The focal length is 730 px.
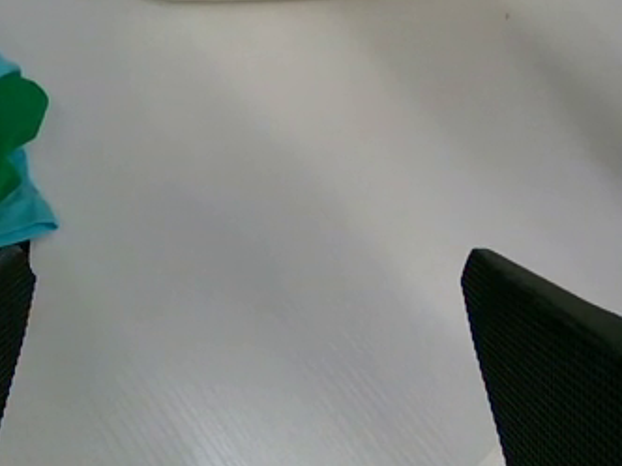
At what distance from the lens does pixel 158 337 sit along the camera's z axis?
1.141 feet

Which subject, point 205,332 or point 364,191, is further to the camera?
point 364,191

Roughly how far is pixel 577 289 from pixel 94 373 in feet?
0.882

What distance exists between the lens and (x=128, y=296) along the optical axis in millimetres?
350

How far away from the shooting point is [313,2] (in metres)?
0.444

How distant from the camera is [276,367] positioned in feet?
1.182

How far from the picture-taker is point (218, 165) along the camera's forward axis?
1.272ft

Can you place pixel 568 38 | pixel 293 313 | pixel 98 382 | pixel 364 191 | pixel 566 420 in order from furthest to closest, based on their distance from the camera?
pixel 568 38 → pixel 364 191 → pixel 293 313 → pixel 98 382 → pixel 566 420

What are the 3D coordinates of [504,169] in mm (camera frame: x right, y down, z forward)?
(115, -38, 442)

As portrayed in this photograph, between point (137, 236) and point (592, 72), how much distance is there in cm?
32.2

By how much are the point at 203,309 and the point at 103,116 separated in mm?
116

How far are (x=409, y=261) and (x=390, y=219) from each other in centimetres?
2.5

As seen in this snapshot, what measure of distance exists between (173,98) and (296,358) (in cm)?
15.4

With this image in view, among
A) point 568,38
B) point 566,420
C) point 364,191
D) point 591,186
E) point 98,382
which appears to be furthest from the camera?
point 568,38

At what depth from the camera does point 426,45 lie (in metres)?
0.458

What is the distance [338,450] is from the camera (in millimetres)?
356

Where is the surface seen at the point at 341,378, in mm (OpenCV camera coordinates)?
(14, 71, 368)

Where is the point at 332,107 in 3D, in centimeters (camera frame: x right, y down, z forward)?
(1.2, -7.3, 42.1)

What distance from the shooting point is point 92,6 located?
1.306 feet

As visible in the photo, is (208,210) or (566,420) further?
(208,210)

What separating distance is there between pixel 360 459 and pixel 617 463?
273 mm

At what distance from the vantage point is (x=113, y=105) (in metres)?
0.381
